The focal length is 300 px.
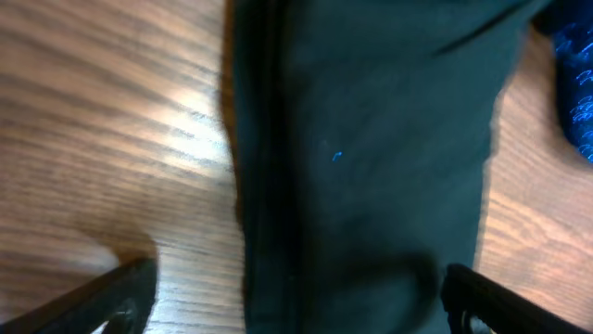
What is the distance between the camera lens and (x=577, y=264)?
0.746ft

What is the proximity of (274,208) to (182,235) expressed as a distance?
32 mm

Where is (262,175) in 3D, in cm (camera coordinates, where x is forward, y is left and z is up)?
(10.1, 1.2, -0.3)

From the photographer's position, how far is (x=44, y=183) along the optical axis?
8.1cm

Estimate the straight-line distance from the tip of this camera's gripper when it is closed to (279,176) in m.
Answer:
0.03

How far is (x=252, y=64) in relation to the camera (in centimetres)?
9.1

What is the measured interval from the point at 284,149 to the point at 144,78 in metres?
0.05

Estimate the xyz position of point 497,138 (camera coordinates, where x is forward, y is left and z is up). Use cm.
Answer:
(15.4, -10.3, 1.5)

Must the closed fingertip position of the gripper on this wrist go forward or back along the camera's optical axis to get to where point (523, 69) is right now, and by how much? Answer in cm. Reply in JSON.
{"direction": "forward", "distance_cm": 5.6}

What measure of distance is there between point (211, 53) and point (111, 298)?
0.07 metres

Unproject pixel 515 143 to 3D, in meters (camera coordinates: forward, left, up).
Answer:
(0.161, -0.118, 0.013)

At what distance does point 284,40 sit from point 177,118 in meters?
0.04

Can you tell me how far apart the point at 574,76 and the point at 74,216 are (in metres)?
0.22

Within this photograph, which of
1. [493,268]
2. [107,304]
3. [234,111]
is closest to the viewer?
[107,304]

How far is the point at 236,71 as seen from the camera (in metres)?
0.09

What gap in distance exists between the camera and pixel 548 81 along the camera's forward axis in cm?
16.0

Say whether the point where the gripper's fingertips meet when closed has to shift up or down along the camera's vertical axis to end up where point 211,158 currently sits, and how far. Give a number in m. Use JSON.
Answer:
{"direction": "up", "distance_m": 0.037}

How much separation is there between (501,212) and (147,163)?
18.3 cm

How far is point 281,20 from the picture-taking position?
85mm

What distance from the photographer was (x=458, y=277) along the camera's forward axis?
0.09 m

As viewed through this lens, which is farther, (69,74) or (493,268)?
(493,268)

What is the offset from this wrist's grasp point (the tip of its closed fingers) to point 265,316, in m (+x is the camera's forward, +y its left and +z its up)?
(0.021, 0.012, -0.024)

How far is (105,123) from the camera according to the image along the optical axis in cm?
8.4

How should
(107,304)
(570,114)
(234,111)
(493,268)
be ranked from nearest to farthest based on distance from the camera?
(107,304)
(234,111)
(570,114)
(493,268)

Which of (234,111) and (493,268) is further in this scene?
(493,268)

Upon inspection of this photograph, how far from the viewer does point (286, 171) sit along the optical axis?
0.333 ft

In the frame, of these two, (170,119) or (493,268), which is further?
(493,268)
